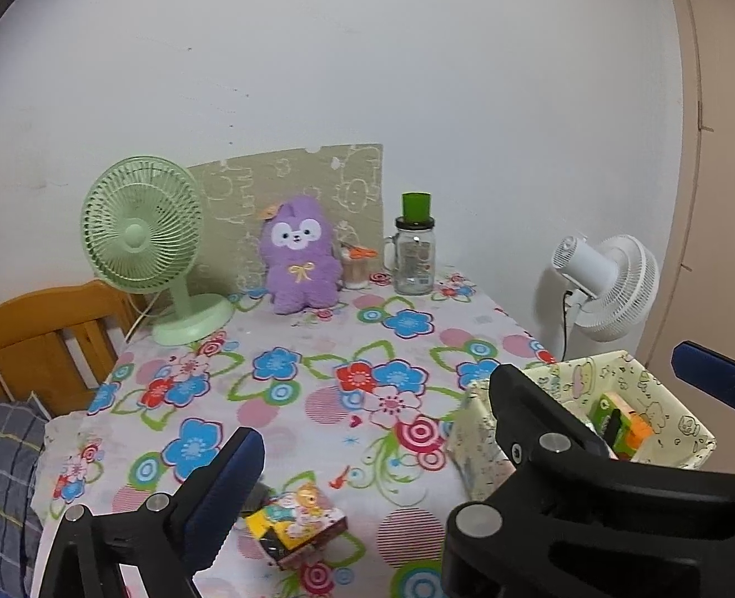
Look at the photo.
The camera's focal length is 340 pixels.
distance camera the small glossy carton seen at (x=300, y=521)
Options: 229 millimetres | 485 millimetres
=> 229 millimetres
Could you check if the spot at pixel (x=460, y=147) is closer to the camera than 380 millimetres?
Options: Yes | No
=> No
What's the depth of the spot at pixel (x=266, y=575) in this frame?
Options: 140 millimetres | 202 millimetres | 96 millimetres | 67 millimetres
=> 202 millimetres
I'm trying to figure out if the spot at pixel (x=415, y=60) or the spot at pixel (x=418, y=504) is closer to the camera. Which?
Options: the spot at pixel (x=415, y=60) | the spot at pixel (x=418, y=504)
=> the spot at pixel (x=418, y=504)
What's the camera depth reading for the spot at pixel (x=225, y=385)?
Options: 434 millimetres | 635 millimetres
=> 434 millimetres
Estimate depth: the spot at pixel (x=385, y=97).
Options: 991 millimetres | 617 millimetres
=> 617 millimetres
